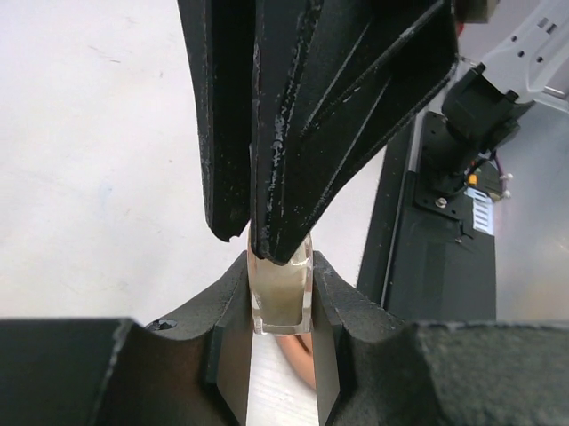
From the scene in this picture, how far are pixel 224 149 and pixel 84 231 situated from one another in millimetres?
333

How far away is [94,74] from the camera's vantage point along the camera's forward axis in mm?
477

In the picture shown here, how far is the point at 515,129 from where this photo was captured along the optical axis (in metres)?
0.389

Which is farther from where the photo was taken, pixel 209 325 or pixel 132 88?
pixel 132 88

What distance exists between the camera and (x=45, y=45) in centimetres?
48.8

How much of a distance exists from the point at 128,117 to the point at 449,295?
17.89 inches

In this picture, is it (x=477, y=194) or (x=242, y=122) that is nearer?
(x=242, y=122)

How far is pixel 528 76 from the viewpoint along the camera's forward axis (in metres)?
0.354

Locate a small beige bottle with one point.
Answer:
(281, 297)

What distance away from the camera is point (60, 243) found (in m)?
0.351

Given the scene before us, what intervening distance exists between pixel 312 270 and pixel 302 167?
1.48 inches

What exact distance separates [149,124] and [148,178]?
3.43 inches

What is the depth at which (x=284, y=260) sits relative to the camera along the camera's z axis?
9.8cm

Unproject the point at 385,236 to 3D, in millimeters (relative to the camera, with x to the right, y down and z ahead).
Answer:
(124, 23, 438)

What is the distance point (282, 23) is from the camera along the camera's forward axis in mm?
70

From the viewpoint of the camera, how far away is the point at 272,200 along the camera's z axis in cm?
8.6

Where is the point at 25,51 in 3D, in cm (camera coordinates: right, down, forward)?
(-35.8, -22.9, 47.4)

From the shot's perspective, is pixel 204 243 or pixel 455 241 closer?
pixel 204 243
